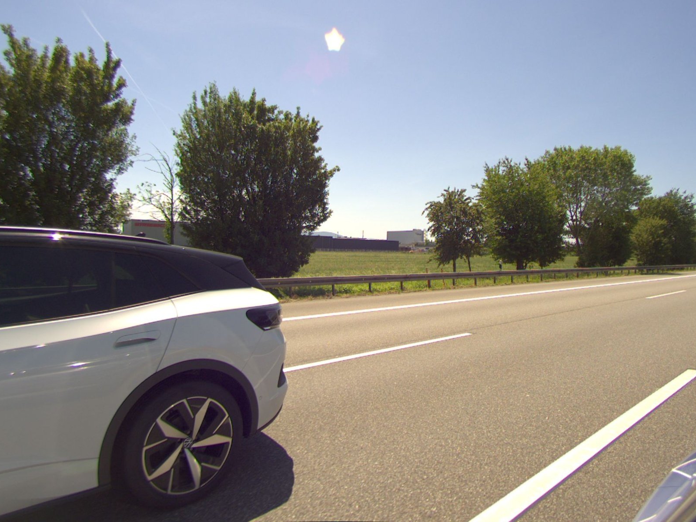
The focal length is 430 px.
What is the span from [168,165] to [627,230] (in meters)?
50.0

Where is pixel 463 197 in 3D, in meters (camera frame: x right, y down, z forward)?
(9.04, -4.85, 34.14)

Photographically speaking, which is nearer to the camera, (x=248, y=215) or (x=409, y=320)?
(x=409, y=320)

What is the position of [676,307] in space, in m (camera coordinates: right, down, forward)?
(9.57, 1.29, 12.78)

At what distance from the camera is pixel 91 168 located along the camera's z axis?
1463cm

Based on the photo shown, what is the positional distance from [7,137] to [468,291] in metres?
17.3

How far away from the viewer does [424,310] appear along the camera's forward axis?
465 inches

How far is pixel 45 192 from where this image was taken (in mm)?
13606

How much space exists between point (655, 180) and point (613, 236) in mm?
6958

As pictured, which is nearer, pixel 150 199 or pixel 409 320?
pixel 409 320

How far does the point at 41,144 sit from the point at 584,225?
174ft

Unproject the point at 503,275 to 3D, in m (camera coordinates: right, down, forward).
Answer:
(10.36, 0.92, 29.02)

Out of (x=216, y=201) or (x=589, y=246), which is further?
(x=589, y=246)

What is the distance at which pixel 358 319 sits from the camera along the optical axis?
1017cm

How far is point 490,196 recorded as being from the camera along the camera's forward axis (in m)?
36.6

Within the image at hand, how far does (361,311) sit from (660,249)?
62.8 metres

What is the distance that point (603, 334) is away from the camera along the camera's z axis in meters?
8.28

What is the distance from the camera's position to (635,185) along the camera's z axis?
47.1 m

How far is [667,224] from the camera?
60.0 m

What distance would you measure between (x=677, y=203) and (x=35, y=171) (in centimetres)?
8121

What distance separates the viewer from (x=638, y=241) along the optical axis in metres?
52.4

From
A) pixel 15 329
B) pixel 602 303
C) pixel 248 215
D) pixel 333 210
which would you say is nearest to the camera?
pixel 15 329

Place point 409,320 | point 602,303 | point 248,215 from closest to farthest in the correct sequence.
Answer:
1. point 409,320
2. point 602,303
3. point 248,215
